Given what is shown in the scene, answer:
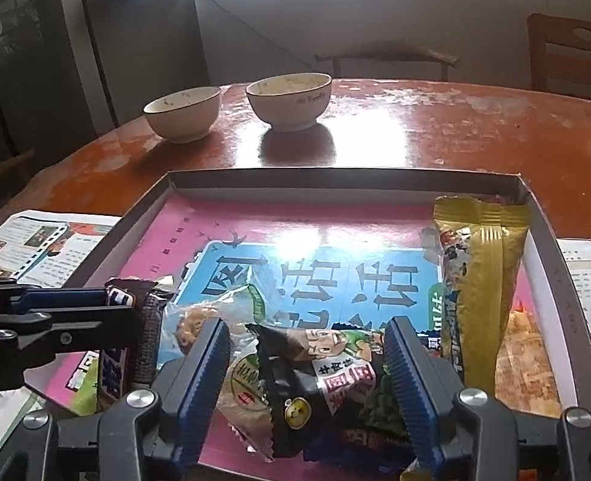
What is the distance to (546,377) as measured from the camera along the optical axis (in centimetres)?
12.5

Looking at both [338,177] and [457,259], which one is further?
[338,177]

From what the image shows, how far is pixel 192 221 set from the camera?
30.4cm

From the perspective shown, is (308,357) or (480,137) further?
(480,137)

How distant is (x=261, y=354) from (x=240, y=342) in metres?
0.036

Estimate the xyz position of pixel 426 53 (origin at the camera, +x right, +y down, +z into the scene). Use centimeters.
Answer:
(41.6, -59.8, 103.2)

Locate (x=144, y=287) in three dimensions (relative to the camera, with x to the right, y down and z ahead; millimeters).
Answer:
(-79, 25, 183)

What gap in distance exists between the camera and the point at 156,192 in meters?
0.310

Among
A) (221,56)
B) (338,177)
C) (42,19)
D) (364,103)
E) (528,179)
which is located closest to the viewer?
(338,177)

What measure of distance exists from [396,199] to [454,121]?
0.250 meters

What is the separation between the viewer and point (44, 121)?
865mm

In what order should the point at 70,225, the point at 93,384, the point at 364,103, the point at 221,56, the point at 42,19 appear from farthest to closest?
the point at 221,56
the point at 42,19
the point at 364,103
the point at 70,225
the point at 93,384

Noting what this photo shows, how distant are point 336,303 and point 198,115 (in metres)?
0.351

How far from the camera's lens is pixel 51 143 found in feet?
2.965

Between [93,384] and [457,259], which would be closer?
[457,259]

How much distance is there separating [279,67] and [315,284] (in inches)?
48.53

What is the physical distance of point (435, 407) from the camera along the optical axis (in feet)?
0.240

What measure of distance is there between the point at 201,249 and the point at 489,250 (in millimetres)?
209

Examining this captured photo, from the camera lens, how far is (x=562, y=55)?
2.602 ft

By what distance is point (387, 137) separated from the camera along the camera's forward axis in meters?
0.427

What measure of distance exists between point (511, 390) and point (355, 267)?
13.0 centimetres

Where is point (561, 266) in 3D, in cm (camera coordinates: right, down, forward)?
(15.0, 1.6, 17.2)

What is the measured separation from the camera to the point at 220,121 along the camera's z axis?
557mm
